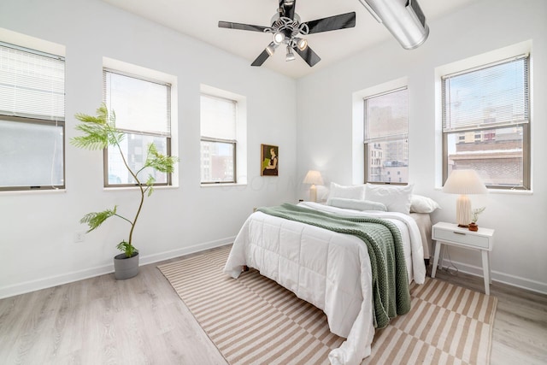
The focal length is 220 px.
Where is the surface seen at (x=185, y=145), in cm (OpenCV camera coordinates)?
(-128, -53, 312)

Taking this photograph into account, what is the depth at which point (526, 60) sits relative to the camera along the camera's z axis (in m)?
2.37

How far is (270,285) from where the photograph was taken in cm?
228

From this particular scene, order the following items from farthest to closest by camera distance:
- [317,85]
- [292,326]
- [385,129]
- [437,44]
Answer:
[317,85] > [385,129] > [437,44] > [292,326]

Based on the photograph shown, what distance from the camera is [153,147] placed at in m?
2.51

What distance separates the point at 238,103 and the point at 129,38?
1.76 meters

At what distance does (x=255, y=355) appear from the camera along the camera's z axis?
4.64ft

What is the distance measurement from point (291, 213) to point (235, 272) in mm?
934

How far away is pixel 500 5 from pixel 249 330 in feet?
13.3

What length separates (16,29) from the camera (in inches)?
80.9

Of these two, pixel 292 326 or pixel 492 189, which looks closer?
pixel 292 326

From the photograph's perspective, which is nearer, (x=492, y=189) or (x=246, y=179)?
(x=492, y=189)

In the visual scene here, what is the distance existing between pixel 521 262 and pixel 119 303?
400 centimetres

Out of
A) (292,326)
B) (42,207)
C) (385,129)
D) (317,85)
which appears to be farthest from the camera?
(317,85)

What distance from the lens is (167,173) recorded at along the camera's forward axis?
10.5 feet

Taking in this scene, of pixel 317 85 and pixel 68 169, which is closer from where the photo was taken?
pixel 68 169

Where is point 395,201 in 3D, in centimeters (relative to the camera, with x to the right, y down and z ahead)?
(148, 23, 262)

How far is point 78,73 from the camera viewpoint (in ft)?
7.72

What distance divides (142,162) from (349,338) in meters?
3.08

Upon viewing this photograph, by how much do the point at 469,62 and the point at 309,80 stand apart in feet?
8.01

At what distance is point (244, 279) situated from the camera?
241 cm

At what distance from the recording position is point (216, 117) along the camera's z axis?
3.72 meters

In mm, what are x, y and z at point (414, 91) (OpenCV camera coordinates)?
(1942, -1263, 2979)
